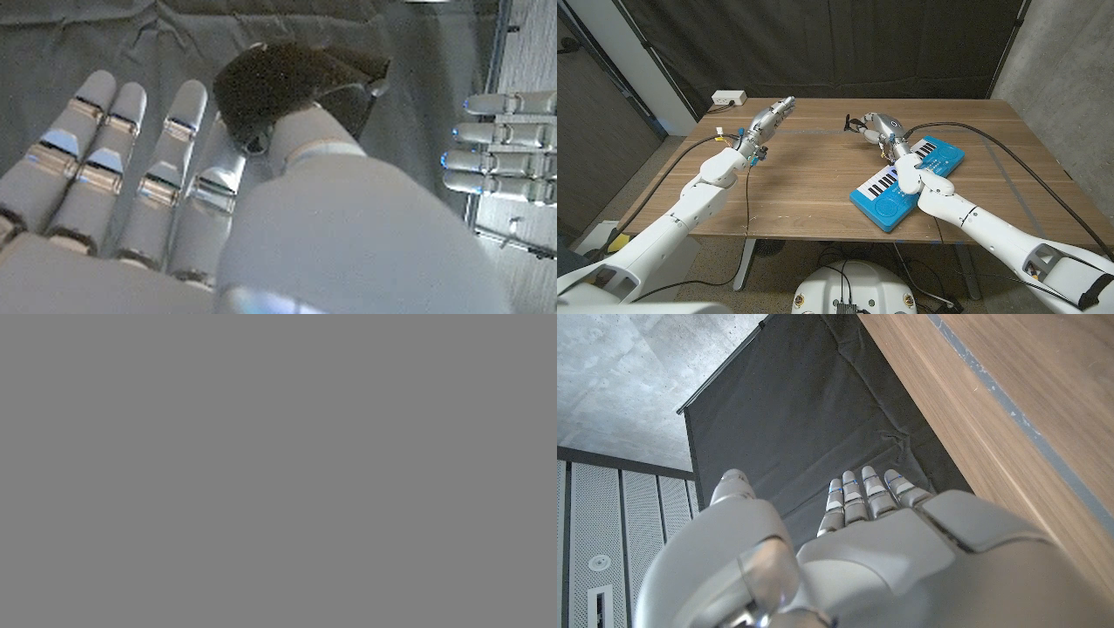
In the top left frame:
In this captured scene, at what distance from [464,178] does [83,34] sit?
1.424 ft

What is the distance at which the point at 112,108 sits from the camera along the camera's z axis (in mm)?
130

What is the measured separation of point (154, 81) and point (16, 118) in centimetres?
19.1

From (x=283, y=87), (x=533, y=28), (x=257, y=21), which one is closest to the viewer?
(x=283, y=87)

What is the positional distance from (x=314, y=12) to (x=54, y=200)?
0.640 metres

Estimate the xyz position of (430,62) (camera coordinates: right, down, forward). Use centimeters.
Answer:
(29.1, -17.6, 89.1)

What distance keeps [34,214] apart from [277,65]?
7.6cm

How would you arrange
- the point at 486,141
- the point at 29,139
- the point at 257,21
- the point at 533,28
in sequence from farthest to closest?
the point at 533,28
the point at 257,21
the point at 29,139
the point at 486,141

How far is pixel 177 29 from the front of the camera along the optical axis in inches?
20.72

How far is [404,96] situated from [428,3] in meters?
0.165

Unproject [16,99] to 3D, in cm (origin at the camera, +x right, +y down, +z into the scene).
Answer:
(-32.5, -6.8, 41.1)

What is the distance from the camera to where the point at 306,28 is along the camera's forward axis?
2.204ft

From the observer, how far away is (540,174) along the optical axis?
0.338 metres

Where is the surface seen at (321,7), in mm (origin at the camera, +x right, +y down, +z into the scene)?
(62, -229, 685)

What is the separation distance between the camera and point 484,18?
968 mm

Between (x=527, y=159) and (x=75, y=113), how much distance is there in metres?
0.330

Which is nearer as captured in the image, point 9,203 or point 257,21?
point 9,203

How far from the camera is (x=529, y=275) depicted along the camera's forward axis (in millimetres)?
1954

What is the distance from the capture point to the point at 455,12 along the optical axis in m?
0.908

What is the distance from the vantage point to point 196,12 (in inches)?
21.27

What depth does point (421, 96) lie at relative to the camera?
89.6 centimetres

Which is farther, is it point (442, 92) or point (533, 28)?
point (533, 28)
